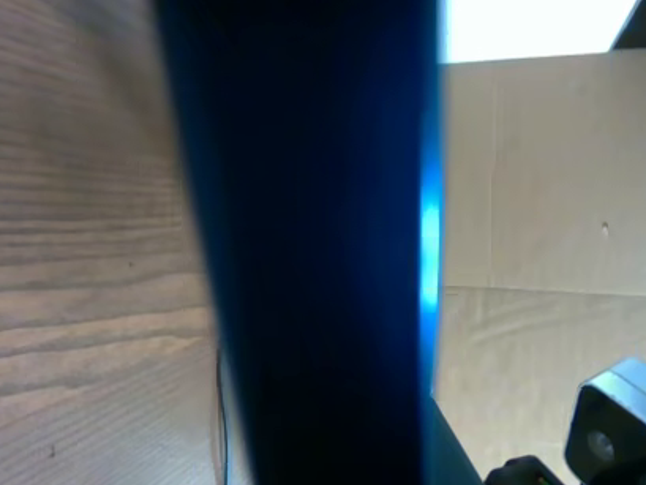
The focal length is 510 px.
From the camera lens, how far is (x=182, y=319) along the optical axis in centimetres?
36.5

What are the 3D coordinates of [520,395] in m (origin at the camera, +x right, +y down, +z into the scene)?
(0.347, 0.270, 0.864)

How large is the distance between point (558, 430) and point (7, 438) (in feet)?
2.754

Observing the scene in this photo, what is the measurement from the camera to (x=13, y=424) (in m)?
0.251

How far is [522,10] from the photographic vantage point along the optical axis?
658mm

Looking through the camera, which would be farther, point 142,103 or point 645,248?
point 645,248

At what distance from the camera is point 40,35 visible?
258 millimetres

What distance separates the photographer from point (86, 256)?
11.30 inches

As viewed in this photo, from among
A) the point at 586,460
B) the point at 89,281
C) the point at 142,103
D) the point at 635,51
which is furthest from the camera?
the point at 635,51

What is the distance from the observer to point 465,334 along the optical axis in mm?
900

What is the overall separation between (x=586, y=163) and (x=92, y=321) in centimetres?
77.8

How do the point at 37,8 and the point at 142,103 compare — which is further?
the point at 142,103

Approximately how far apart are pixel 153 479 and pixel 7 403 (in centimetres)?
12.5

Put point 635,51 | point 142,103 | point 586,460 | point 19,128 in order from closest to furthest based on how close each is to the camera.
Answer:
1. point 586,460
2. point 19,128
3. point 142,103
4. point 635,51

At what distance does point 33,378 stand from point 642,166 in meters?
0.845

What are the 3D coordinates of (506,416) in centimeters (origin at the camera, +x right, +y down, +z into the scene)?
(32.5, 30.8, 87.4)

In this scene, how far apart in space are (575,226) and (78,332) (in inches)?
30.28

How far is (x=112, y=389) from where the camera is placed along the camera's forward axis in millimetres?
307

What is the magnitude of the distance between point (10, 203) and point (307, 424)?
22.5 centimetres

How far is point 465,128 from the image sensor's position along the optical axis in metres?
0.889

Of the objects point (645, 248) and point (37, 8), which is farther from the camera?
point (645, 248)

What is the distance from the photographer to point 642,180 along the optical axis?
76.9cm

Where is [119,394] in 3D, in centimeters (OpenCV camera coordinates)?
(-11.6, 8.7, 31.1)
